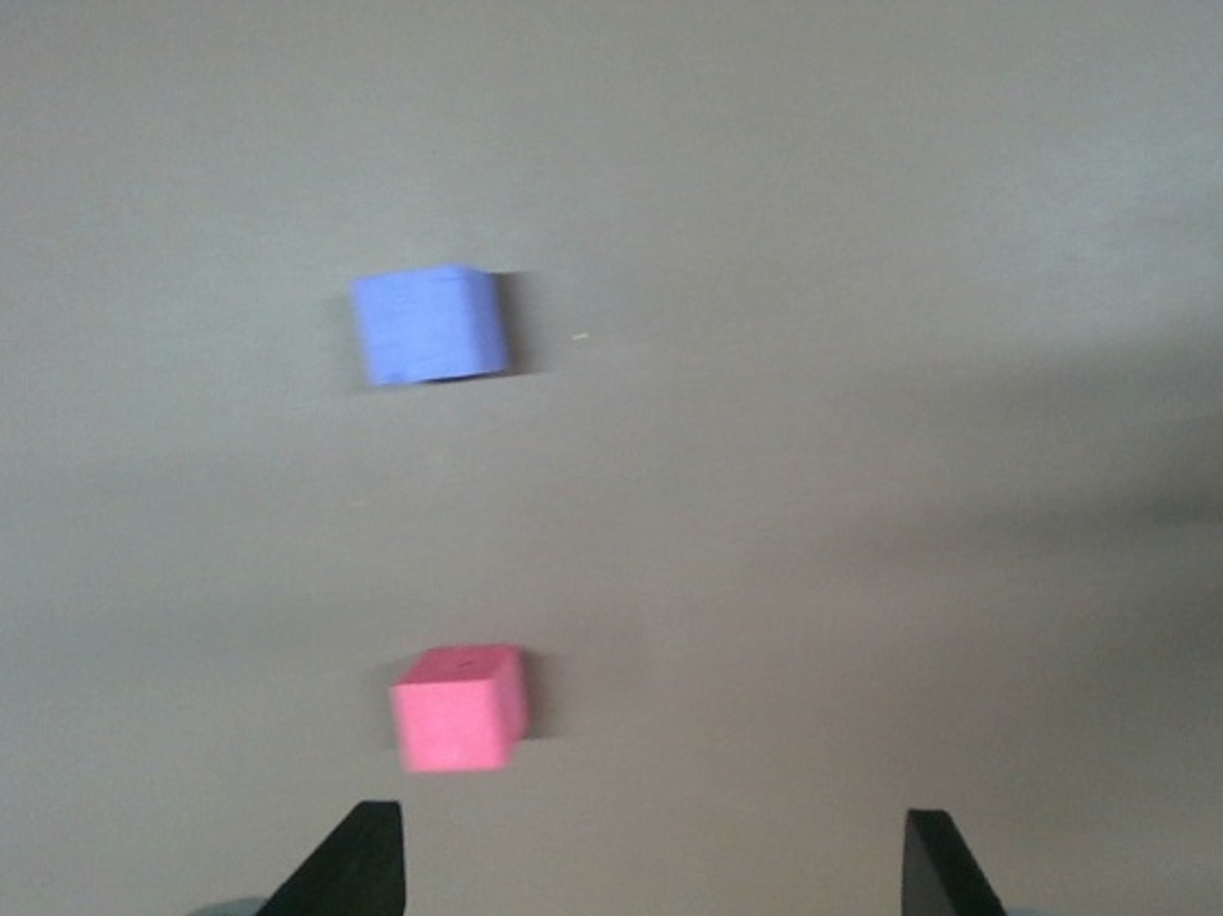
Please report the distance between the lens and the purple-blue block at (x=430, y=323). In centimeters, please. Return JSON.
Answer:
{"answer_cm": 46.1}
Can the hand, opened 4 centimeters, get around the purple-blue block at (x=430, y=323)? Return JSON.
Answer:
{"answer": false}
